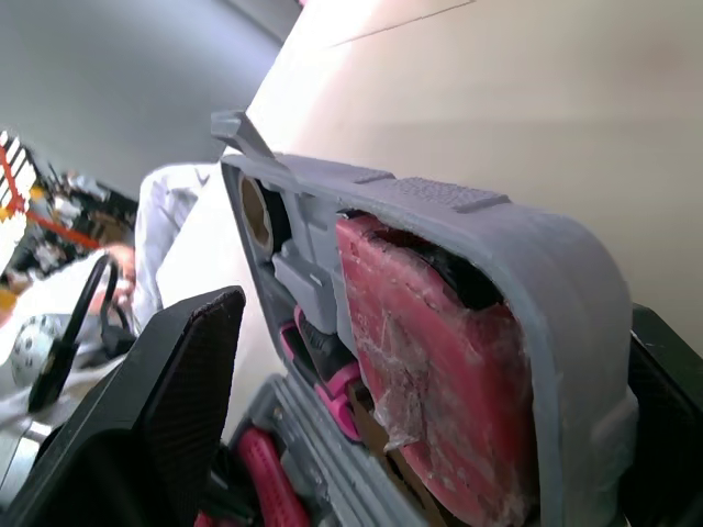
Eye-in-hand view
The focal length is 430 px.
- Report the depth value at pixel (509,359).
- 5.9 centimeters
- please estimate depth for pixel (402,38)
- 35.8 centimeters
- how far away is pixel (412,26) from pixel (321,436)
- 32.0 centimeters
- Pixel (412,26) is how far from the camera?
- 35.1 centimeters
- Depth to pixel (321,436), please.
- 21.1 centimeters
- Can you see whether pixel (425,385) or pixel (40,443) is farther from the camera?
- pixel (40,443)
